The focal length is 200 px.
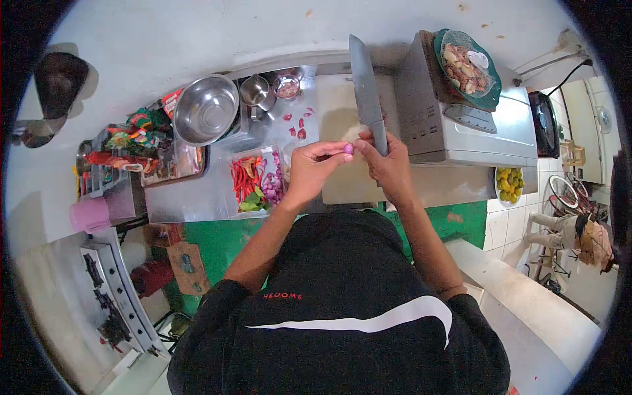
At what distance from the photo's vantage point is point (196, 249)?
1467 millimetres

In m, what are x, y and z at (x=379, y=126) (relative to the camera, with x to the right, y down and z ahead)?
(0.109, -0.130, 0.321)

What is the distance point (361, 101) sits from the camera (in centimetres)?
31.9

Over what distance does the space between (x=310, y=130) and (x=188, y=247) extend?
4.918ft

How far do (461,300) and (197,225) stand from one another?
164.0 cm

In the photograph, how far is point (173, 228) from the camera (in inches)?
54.35

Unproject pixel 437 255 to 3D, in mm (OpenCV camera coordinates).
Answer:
(231, 102, 326)

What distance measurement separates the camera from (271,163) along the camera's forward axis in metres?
0.646

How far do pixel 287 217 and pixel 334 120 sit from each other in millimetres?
432

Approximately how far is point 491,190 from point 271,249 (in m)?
0.885

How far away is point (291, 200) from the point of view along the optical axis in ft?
1.164

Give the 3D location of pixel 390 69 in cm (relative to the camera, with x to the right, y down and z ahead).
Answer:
(24.9, -44.0, 53.9)

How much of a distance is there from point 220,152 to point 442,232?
157.7 cm

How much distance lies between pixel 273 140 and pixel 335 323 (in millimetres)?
583

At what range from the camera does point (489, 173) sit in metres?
0.597

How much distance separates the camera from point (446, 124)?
0.351 m

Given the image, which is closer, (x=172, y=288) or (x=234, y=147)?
(x=234, y=147)

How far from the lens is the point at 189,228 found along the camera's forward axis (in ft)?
4.554

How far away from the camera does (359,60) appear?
0.279 meters
